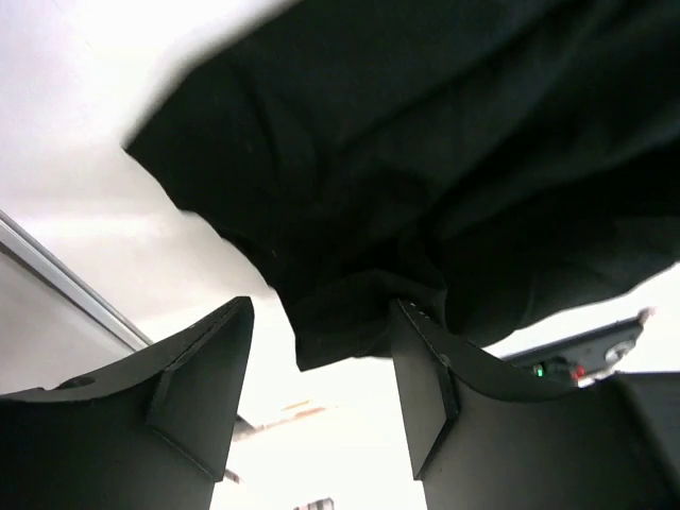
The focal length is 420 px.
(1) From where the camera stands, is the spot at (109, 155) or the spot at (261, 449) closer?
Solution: spot at (109, 155)
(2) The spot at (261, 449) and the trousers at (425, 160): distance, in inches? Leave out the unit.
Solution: 13.1
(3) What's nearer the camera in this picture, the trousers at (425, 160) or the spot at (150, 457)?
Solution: spot at (150, 457)
